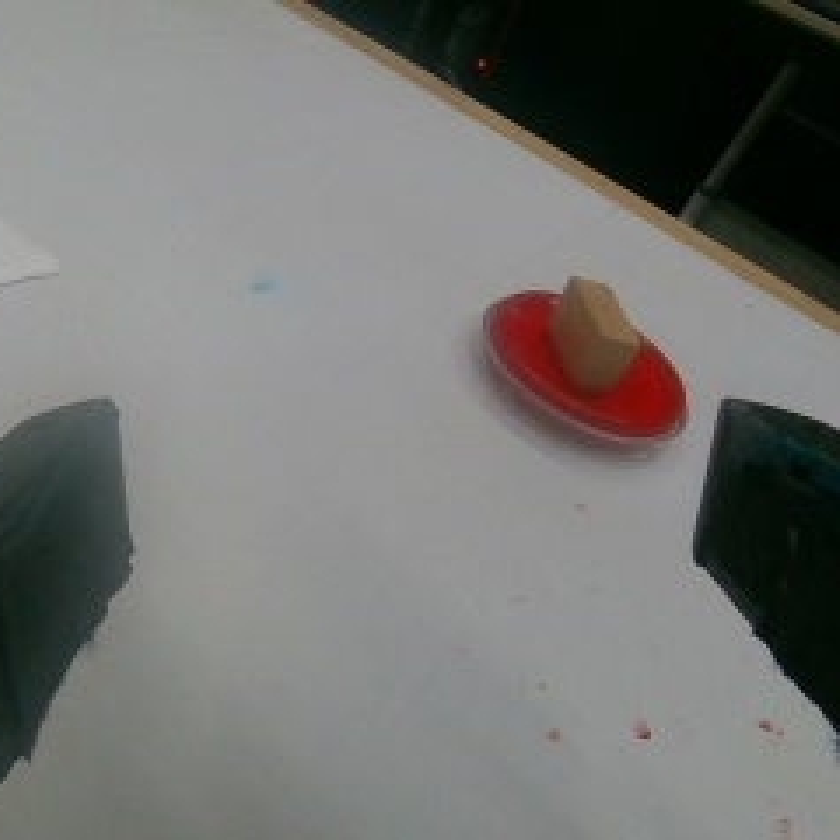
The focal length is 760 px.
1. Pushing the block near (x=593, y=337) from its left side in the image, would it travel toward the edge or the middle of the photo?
the edge
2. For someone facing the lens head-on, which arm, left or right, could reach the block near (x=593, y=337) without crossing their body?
left
